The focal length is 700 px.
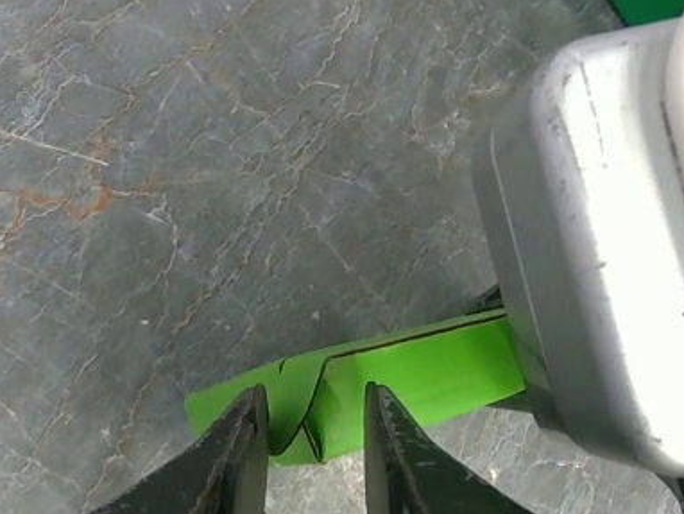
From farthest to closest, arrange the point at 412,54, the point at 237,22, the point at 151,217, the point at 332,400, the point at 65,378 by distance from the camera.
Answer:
the point at 412,54
the point at 237,22
the point at 151,217
the point at 65,378
the point at 332,400

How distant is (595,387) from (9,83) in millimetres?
234

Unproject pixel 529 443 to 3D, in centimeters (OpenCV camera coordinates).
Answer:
(7.7, 7.7, 28.5)

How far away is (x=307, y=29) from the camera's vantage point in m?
0.286

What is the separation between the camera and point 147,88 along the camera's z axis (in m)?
0.258

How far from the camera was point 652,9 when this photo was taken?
1.076ft

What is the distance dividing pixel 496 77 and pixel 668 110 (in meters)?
0.263

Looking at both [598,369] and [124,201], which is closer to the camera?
[598,369]

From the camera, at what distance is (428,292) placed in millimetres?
283

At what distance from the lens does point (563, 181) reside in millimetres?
65

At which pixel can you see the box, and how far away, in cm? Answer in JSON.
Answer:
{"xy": [439, 369], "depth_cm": 17.3}

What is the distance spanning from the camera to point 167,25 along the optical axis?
26.6 centimetres

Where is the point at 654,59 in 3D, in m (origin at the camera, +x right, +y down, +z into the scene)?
(0.028, -0.017, 0.065)

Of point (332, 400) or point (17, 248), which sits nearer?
point (332, 400)

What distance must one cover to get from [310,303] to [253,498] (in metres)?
0.149

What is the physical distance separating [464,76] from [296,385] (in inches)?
7.63

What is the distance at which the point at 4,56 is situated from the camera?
0.243 metres

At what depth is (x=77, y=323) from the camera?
23.3 centimetres
